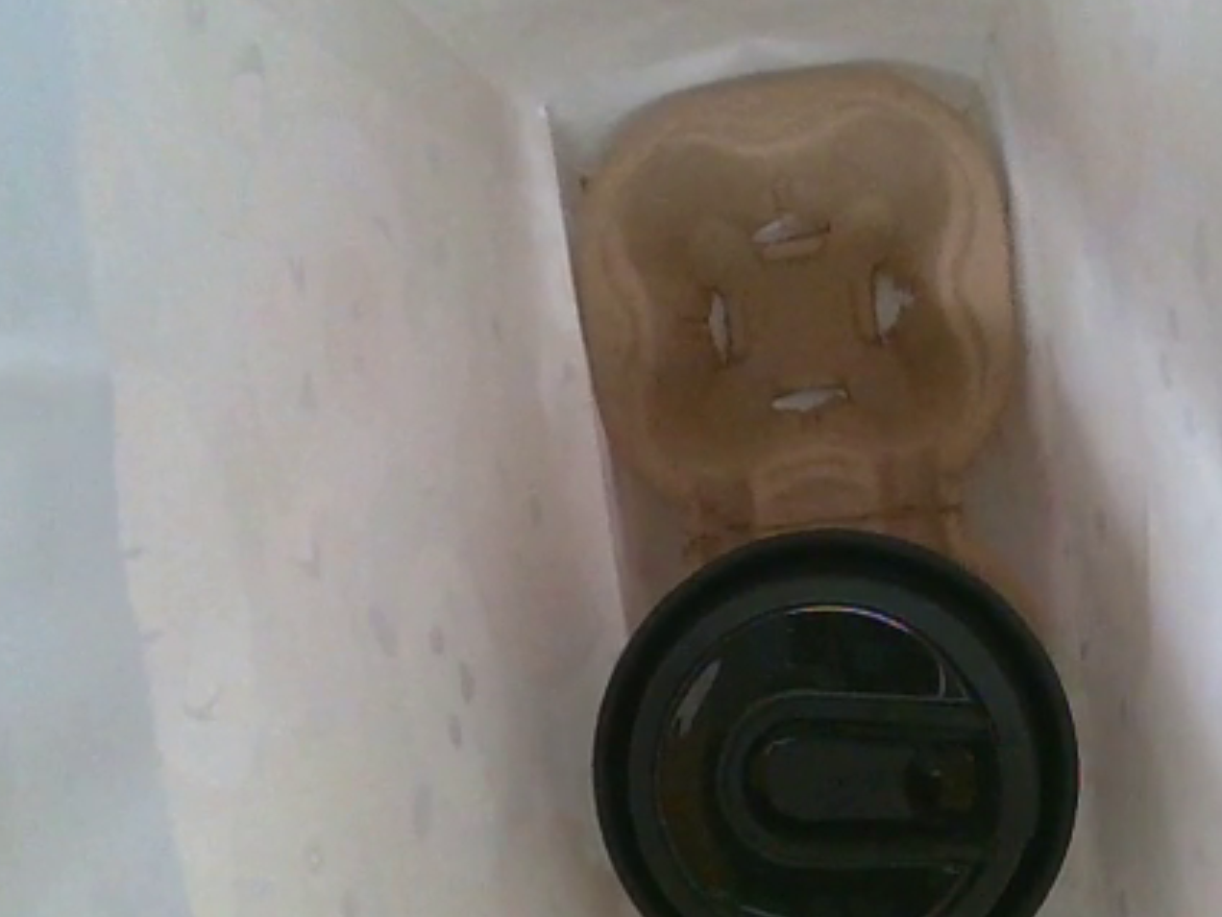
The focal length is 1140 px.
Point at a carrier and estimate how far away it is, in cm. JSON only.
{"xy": [794, 324], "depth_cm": 32.1}
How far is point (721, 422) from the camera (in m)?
0.308
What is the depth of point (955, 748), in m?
0.191
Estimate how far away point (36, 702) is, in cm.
10.4
